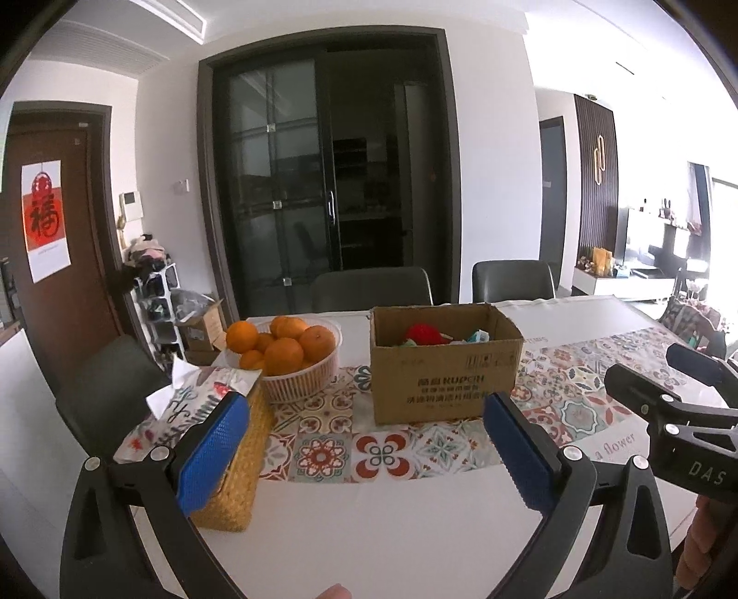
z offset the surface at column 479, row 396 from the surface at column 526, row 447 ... 13.4 in
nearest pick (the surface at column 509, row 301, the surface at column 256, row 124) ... the surface at column 509, row 301
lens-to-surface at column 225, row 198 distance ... 61.3 in
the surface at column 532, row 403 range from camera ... 17.5 in
